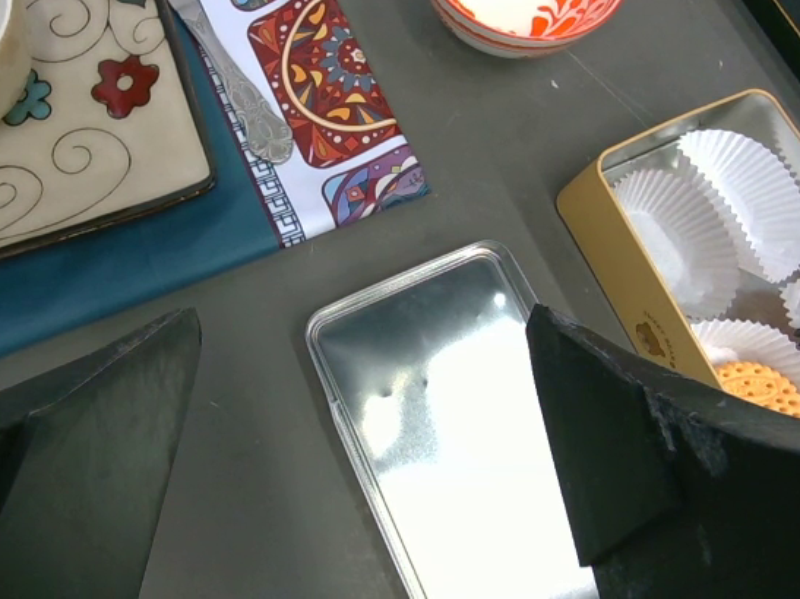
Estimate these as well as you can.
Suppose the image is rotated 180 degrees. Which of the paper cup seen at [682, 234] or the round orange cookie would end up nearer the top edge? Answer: the round orange cookie
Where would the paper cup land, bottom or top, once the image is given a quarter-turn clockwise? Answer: bottom
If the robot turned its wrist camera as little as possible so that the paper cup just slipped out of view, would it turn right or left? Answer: left
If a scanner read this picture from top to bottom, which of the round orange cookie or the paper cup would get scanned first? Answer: the paper cup
